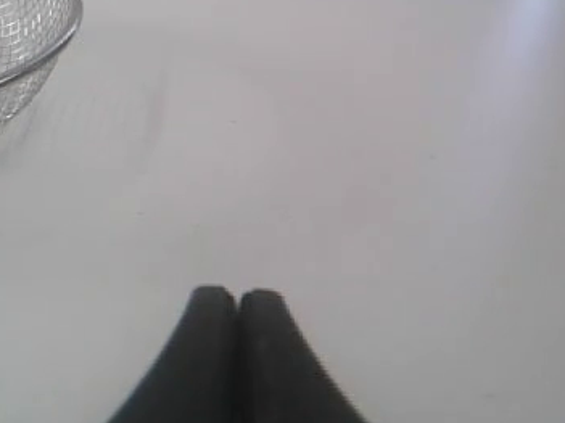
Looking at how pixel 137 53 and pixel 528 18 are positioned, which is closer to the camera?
pixel 137 53

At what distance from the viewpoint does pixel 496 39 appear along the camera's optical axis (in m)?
0.538

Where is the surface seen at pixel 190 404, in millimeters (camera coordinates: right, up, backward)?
(-10, -20, -85)

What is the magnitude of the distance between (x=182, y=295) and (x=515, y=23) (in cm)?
34.8

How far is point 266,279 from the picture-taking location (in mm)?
346

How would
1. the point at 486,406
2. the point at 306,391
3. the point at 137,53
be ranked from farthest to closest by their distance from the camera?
the point at 137,53 > the point at 486,406 > the point at 306,391

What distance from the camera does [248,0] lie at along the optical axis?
1.837ft

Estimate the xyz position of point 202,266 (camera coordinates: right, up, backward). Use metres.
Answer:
(-0.035, -0.024, -0.348)

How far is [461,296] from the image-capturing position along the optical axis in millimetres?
348

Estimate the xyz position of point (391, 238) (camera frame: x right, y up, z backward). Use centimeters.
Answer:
(5.0, -1.2, -37.3)

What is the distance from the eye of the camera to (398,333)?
328 millimetres

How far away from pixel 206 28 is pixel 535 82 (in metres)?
0.212

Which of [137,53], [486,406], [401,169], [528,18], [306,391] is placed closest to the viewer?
[306,391]

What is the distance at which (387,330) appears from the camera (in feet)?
1.081

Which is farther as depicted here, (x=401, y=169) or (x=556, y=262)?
(x=401, y=169)

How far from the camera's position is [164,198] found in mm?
381

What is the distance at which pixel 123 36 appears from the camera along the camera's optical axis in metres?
0.504

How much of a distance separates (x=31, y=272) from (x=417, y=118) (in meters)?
0.232

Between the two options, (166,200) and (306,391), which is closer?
(306,391)

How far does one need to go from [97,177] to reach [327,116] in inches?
5.39

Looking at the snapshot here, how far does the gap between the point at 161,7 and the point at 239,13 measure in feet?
0.179

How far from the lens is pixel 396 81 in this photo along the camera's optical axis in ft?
1.589

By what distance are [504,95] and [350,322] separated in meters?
0.216
